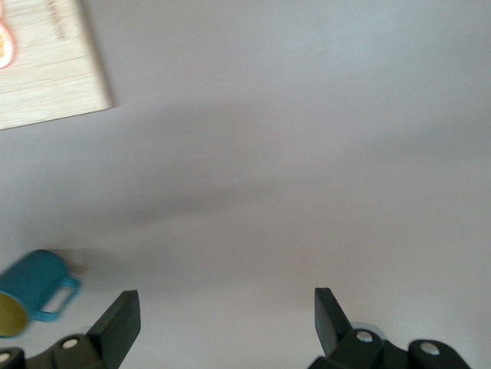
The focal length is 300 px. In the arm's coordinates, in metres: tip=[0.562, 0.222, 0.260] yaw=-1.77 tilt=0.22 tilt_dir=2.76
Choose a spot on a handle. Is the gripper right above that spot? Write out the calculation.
Handle: pixel (47, 317)
Where the gripper would land: (245, 167)
Offset right in the image ≈ -0.271 m
Offset up in the image ≈ -0.190 m
Image right, in the arm's axes = (cos(yaw), sin(yaw)) = (cos(-1.77), sin(-1.77)) = (-0.198, -0.980)
Image up, in the arm's axes = (-sin(yaw), cos(yaw)) = (0.980, -0.198)
Move = offset right × image right + offset up × image up = -0.271 × (-0.198, -0.980) + (-0.190) × (0.980, -0.198) = (-0.133, 0.303) m
Target = tip + move = (0.562, 0.222) + (-0.133, 0.303) = (0.429, 0.525) m
Distance to move = √((-0.133)² + 0.303²) = 0.331 m
Lined up (within 0.02 m)? 0.331 ≥ 0.02, so no
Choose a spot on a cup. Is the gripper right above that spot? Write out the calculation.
Cup: pixel (29, 284)
Where the gripper would land: (245, 167)
Offset right in the image ≈ -0.286 m
Offset up in the image ≈ -0.139 m
Image right, in the arm's axes = (cos(yaw), sin(yaw)) = (cos(-1.77), sin(-1.77)) = (-0.198, -0.980)
Image up, in the arm's axes = (-sin(yaw), cos(yaw)) = (0.980, -0.198)
Move = offset right × image right + offset up × image up = -0.286 × (-0.198, -0.980) + (-0.139) × (0.980, -0.198) = (-0.080, 0.308) m
Target = tip + move = (0.562, 0.222) + (-0.080, 0.308) = (0.482, 0.530) m
Distance to move = √((-0.080)² + 0.308²) = 0.318 m
Lined up (within 0.02 m)? 0.318 ≥ 0.02, so no
